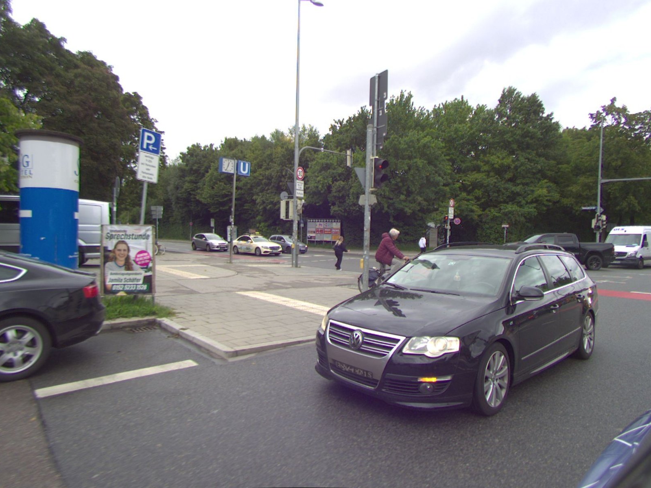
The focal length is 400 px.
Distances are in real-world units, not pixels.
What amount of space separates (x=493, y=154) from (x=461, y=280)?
3811cm

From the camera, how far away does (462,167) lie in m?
43.2

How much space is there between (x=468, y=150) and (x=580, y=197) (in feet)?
39.4

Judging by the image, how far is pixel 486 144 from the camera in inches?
1678

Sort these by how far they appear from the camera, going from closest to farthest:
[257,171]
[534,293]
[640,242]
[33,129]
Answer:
[534,293] < [33,129] < [640,242] < [257,171]

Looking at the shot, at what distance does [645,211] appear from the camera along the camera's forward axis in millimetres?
45750

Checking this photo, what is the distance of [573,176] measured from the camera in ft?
142

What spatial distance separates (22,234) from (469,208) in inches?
1389

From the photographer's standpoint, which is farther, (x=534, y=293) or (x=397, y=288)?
(x=397, y=288)

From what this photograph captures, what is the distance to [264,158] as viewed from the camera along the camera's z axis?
1970 inches

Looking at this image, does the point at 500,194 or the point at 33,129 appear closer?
the point at 33,129

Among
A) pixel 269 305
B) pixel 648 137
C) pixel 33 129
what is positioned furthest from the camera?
pixel 648 137

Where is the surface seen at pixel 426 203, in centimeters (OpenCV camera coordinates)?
(911, -356, 3738)

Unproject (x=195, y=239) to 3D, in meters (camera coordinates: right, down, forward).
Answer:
(-11.41, -0.35, 34.86)

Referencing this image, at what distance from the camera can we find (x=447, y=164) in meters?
38.9

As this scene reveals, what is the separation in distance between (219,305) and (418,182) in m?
29.8

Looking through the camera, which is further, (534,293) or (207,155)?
(207,155)

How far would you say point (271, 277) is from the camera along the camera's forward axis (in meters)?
13.5

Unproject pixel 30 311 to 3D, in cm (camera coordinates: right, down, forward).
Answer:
(-312, 68, 411)

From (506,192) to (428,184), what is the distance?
751 cm

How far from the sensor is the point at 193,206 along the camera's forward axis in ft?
190

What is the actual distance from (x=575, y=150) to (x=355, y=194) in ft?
94.2

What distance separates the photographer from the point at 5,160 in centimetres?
1031
